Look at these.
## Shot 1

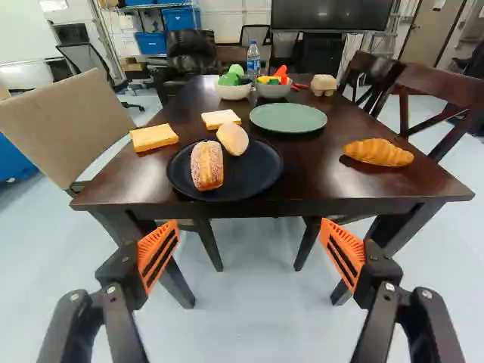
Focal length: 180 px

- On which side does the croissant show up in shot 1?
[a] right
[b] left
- [a]
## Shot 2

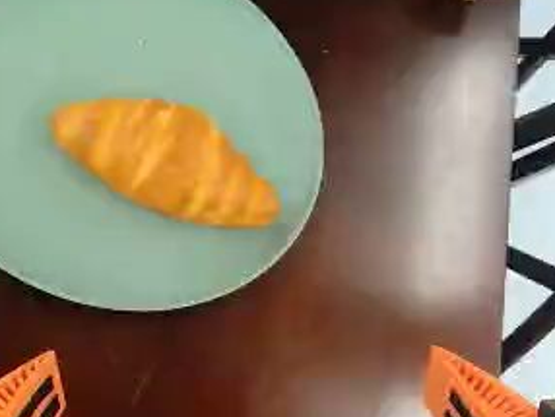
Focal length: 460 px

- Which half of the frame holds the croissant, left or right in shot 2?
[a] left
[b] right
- [a]
